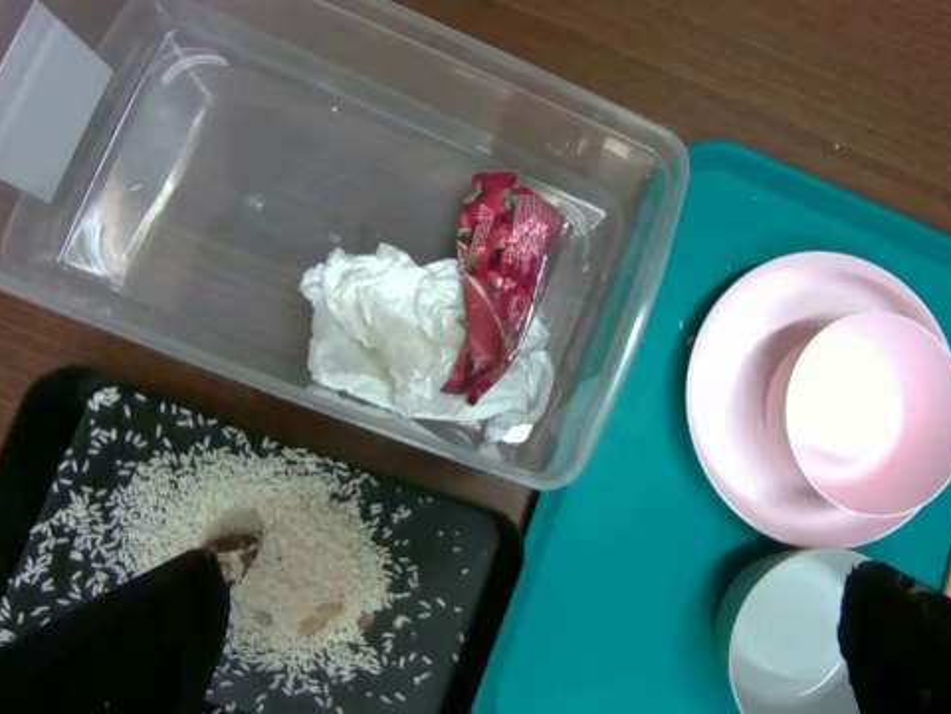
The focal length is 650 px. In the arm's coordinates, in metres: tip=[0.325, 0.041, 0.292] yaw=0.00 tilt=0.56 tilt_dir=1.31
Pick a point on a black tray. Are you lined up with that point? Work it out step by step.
Black tray: at (52, 425)
Spot straight below the gripper: (459, 465)
Offset right in the picture ≈ -0.223 m
Offset up in the picture ≈ 0.016 m
Picture right, in the arm's axes = (cos(yaw), sin(yaw)) = (cos(0.00), sin(0.00)) = (1.000, 0.000)
Picture up, in the arm's axes = (-sin(yaw), cos(yaw)) = (0.000, 1.000)
Move = offset right · picture right + offset up · picture up = -0.223 · (1.000, 0.000) + 0.016 · (0.000, 1.000) = (-0.223, 0.016) m
Goal = tip + move = (0.325, 0.041) + (-0.223, 0.016) = (0.102, 0.057) m
Distance to move = √((-0.223)² + 0.016²) = 0.224 m
Lined up (within 0.02 m)? 0.224 ≥ 0.02, so no
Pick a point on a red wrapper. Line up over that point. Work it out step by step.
Red wrapper: at (510, 221)
Spot straight below the gripper: (459, 465)
Offset right in the picture ≈ 0.025 m
Offset up in the picture ≈ 0.133 m
Picture right, in the arm's axes = (cos(yaw), sin(yaw)) = (cos(0.00), sin(0.00)) = (1.000, 0.000)
Picture up, in the arm's axes = (-sin(yaw), cos(yaw)) = (0.000, 1.000)
Move = offset right · picture right + offset up · picture up = 0.025 · (1.000, 0.000) + 0.133 · (0.000, 1.000) = (0.025, 0.133) m
Goal = tip + move = (0.325, 0.041) + (0.025, 0.133) = (0.350, 0.174) m
Distance to move = √(0.025² + 0.133²) = 0.135 m
Lined up before moving (within 0.02 m)? 0.135 ≥ 0.02, so no
